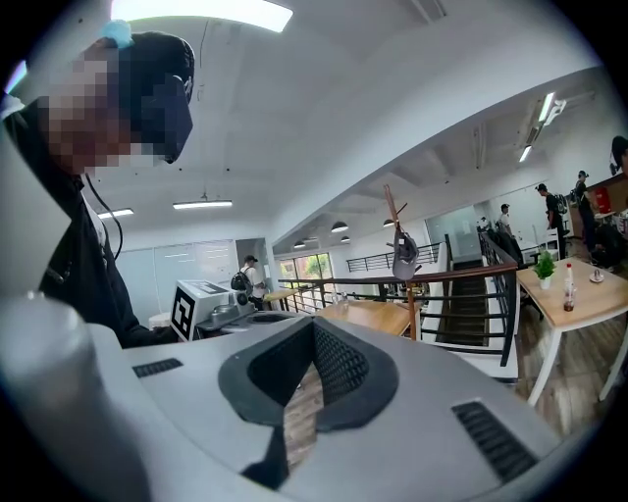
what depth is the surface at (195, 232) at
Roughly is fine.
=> I'd estimate 334 cm.
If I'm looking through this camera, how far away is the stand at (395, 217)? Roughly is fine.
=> About 84 cm.
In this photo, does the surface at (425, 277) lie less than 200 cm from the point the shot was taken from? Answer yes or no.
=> yes
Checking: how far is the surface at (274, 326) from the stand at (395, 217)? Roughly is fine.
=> The distance is about 95 cm.
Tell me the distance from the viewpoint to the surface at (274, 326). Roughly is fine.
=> The camera is 9 cm from the surface at (274, 326).
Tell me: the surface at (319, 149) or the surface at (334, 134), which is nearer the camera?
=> Going with the surface at (334, 134).
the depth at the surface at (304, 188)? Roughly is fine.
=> Looks like 276 cm.
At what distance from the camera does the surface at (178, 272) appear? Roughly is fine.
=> Depth: 300 cm.
